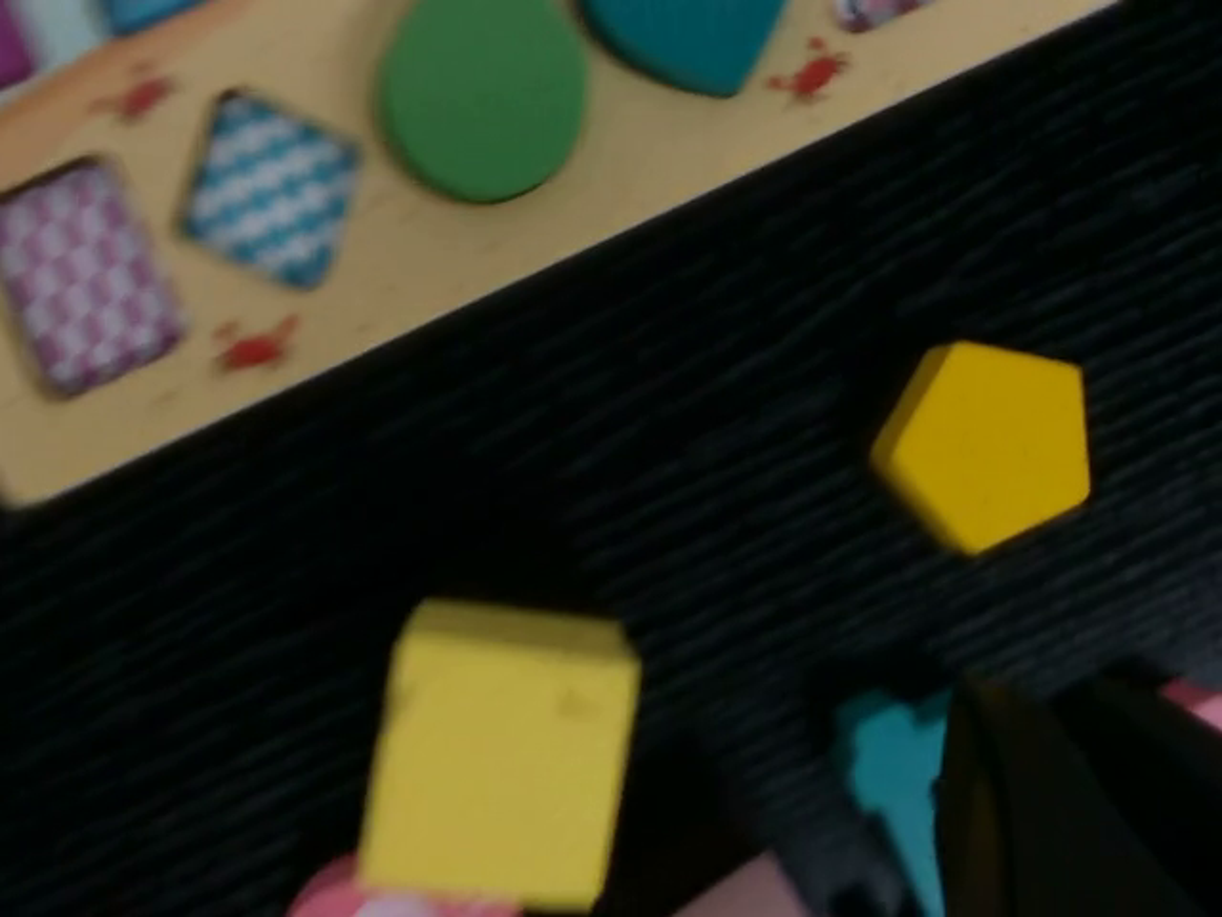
Looking at the small flat yellow pentagon, how wide is it? 1.4 in
The board or the yellow cube, which one's closer? the yellow cube
